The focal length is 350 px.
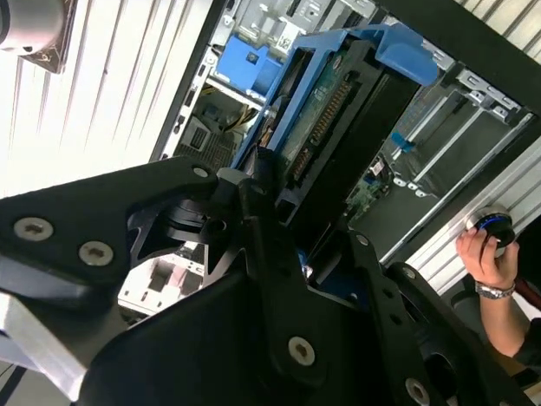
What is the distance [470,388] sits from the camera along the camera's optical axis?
0.085 metres

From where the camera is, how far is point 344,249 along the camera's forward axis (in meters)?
0.120

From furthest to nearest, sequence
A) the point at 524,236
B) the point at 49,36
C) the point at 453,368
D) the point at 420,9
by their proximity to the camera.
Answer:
the point at 524,236, the point at 49,36, the point at 420,9, the point at 453,368

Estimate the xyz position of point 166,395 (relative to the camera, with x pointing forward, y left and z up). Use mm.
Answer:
(54, 17, -31)

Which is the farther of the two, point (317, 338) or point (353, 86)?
point (353, 86)

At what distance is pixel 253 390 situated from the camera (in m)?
0.061

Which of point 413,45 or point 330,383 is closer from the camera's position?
point 330,383

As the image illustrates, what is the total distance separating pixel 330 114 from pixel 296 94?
51 millimetres

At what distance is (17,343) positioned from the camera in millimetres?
66

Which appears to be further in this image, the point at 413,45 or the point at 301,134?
the point at 301,134

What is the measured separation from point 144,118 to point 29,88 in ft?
0.594

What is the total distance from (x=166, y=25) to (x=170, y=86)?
0.186 meters

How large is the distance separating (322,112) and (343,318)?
0.069m

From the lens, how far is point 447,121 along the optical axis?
0.518 m

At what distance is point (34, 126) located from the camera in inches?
22.35

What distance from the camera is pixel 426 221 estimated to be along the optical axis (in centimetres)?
43.7

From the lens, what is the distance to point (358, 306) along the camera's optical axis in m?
0.095

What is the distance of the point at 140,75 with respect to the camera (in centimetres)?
51.5

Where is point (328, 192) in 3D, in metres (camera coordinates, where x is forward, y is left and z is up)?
(0.123, -0.021, 0.004)

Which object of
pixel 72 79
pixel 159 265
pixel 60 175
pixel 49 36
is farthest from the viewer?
pixel 159 265

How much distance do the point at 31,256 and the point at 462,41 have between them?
0.375 m

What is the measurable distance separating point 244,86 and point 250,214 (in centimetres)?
27.7

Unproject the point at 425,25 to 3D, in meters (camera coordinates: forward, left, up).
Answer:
(0.311, -0.142, 0.162)
